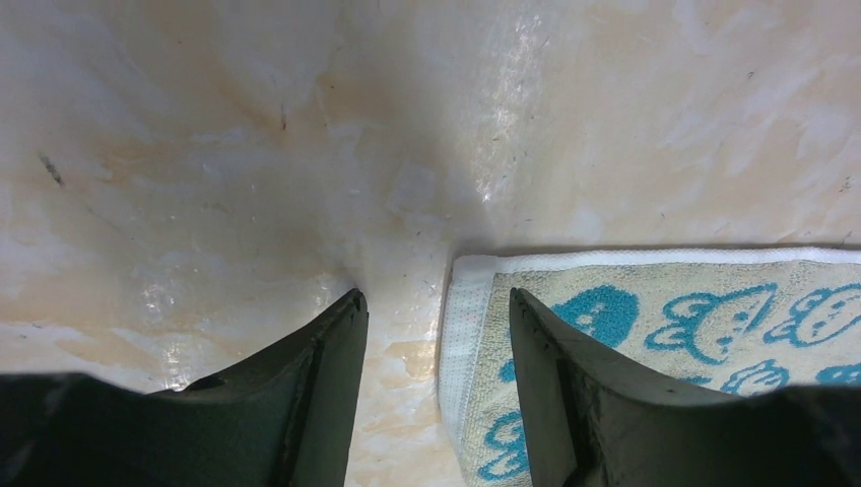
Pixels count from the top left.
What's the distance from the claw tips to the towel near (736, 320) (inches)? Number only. 6.1
